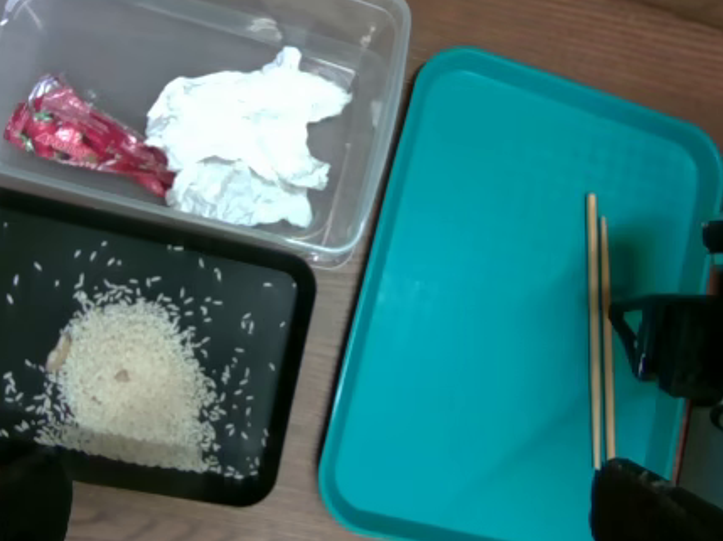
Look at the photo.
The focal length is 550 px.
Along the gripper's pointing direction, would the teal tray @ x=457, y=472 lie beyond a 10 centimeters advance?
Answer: yes
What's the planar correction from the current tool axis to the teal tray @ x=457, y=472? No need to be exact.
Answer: 10 centimeters to the right / 27 centimeters down
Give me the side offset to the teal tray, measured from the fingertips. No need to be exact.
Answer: 10 centimeters to the right
